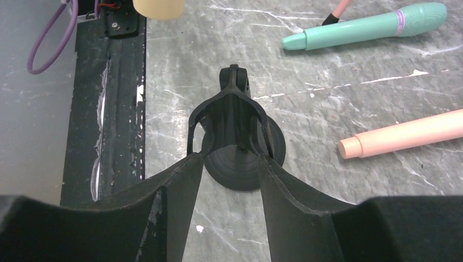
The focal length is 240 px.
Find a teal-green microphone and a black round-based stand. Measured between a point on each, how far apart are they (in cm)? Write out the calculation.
Teal-green microphone: at (419, 18), depth ~ 33.7 cm
Black round-based stand: at (230, 163), depth ~ 31.5 cm
Gap across the image ~ 33.9 cm
Depth gap = 33.7 - 31.5 = 2.2 cm
Distance = sqrt(gap across the image**2 + depth gap**2) = sqrt(33.9**2 + 2.2**2) = 34.0 cm
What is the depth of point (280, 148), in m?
0.324
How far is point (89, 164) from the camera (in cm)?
34.0
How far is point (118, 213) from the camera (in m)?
0.054
